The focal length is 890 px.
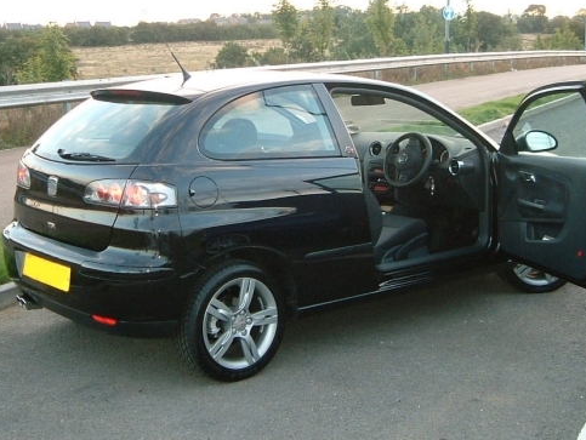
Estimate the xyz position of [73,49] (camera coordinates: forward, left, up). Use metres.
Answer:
(22.13, 5.53, 4.31)

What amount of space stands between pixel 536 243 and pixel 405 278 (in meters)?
0.86

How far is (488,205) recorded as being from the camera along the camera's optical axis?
19.5ft

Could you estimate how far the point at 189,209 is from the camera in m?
4.49

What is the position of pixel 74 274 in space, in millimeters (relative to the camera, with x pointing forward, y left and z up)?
(4508, 1114, -279)

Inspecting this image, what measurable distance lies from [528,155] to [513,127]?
293mm

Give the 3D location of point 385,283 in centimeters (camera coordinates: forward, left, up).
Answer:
(545, -56, -38)

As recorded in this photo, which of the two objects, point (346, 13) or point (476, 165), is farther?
point (346, 13)

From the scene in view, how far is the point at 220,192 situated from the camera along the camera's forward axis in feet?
15.1

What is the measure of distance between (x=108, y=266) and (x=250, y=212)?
80cm

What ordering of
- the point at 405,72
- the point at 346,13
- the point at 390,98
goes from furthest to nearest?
1. the point at 346,13
2. the point at 405,72
3. the point at 390,98

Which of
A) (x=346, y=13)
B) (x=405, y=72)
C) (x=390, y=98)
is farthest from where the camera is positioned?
(x=346, y=13)

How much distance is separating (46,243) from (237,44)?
2630cm

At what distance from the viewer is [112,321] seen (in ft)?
14.7

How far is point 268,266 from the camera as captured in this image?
16.0ft

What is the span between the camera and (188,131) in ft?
15.3

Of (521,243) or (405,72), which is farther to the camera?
(405,72)

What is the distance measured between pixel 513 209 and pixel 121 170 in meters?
2.64

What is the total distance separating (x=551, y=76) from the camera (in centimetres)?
3168

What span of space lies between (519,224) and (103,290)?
2.76 metres

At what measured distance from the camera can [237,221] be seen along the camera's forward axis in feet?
15.2

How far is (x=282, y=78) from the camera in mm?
5242

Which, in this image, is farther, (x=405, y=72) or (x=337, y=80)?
(x=405, y=72)
